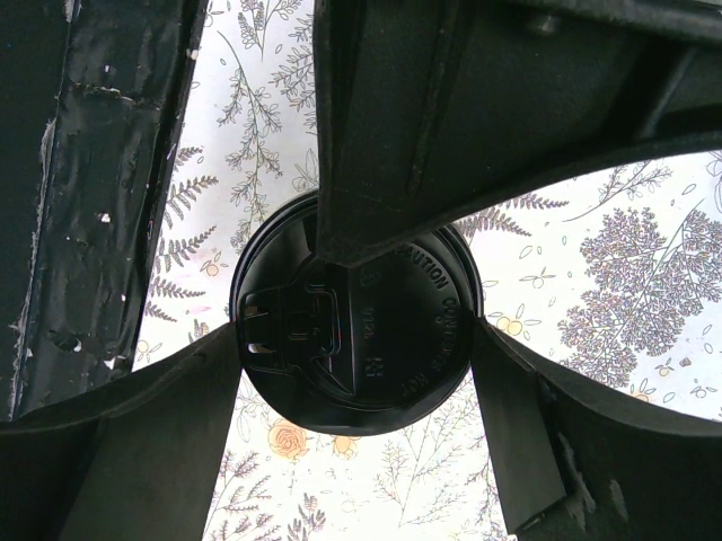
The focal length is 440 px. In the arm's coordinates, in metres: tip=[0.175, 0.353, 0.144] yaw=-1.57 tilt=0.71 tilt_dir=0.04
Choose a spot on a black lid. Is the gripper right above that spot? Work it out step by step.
Black lid: at (354, 352)
Spot straight below the gripper: (357, 332)
Offset right in the image ≈ -0.001 m
Offset up in the image ≈ -0.005 m
Image right, in the arm's axes = (cos(yaw), sin(yaw)) = (cos(-1.57), sin(-1.57)) = (0.001, -1.000)
Image up, in the arm's axes = (-sin(yaw), cos(yaw)) = (1.000, 0.001)
Move = offset right × image right + offset up × image up = -0.001 × (0.001, -1.000) + (-0.005) × (1.000, 0.001) = (-0.005, 0.001) m
Goal = tip + move = (0.175, 0.353) + (-0.005, 0.001) = (0.170, 0.354) m
Length of the move = √((-0.005)² + 0.001²) = 0.005 m
Lined up (within 0.02 m)? 0.005 < 0.02, so yes
